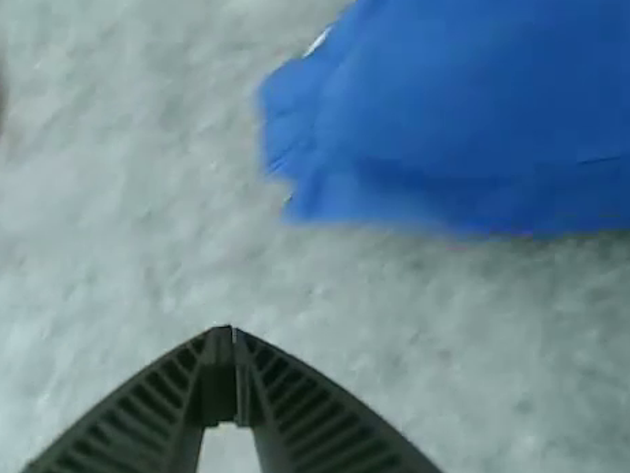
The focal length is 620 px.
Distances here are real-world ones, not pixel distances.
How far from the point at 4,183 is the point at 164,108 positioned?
0.080 m

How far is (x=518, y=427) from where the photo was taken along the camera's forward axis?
0.735ft

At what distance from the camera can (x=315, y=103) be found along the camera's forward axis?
22.8cm

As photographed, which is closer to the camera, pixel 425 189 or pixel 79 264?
pixel 425 189

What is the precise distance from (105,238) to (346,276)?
101 mm

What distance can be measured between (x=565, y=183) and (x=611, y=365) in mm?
64

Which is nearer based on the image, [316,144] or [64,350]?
[316,144]

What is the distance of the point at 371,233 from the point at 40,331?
146 millimetres

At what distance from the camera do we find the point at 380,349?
232 mm

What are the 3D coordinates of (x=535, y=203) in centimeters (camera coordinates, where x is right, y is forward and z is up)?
(7.5, 21.9, 1.1)

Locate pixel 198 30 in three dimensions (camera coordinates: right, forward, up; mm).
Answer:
(-47, 245, 82)

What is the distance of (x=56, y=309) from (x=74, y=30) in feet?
0.386

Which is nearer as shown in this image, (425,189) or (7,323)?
(425,189)

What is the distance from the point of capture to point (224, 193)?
0.242 meters

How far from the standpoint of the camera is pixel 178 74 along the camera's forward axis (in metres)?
0.246

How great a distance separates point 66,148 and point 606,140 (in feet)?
0.671

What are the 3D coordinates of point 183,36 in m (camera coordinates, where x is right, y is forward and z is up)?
(-0.053, 0.246, 0.081)

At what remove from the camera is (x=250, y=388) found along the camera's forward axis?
114 mm

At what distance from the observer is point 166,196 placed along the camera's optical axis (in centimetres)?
24.6

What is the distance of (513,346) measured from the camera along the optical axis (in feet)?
0.738

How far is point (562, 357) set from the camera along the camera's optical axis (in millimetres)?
222
